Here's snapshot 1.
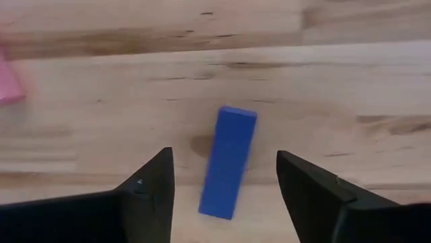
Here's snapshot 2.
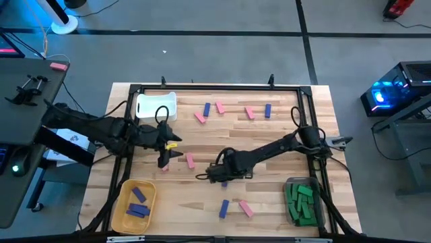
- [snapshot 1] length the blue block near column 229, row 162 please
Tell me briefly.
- The physical length of the blue block near column 229, row 162 comes to roughly 77 mm.
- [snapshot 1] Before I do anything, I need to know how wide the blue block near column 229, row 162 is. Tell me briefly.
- The true width of the blue block near column 229, row 162 is 25 mm.
